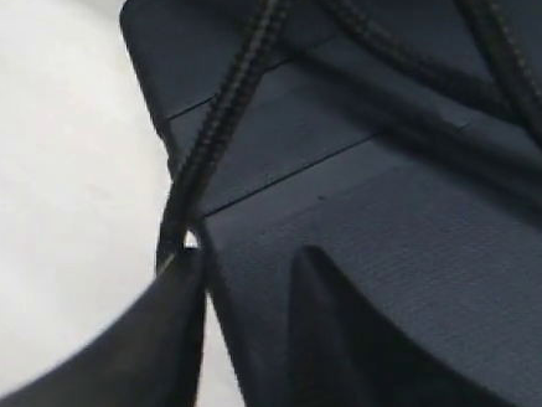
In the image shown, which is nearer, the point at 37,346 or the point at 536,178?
the point at 536,178

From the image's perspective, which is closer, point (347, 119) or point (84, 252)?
point (347, 119)

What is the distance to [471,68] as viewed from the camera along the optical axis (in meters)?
0.18

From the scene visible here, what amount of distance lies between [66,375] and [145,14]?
0.17 m

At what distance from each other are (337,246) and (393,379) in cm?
10.2

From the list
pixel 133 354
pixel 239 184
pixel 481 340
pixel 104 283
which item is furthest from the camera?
pixel 104 283

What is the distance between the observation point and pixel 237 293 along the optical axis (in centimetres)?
18.0

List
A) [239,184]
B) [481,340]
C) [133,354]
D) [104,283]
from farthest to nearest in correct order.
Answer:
[104,283]
[239,184]
[481,340]
[133,354]

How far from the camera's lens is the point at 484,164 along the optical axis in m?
0.17

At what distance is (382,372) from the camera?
77 mm

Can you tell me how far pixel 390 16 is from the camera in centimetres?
19.3

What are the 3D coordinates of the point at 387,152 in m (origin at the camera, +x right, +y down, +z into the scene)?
(0.034, -0.015, 0.182)

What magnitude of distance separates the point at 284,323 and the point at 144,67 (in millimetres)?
102

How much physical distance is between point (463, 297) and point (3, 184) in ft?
0.72

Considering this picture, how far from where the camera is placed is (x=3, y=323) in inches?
10.64

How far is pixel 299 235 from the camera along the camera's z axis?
0.18m

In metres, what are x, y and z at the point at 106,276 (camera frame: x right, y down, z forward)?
(-0.071, 0.031, 0.263)

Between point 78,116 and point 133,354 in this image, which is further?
point 78,116

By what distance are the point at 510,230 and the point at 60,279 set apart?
0.19 metres

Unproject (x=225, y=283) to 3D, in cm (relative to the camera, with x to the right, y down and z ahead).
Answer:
(-1.4, 2.3, 18.2)

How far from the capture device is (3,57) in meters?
0.32

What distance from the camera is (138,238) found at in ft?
0.87
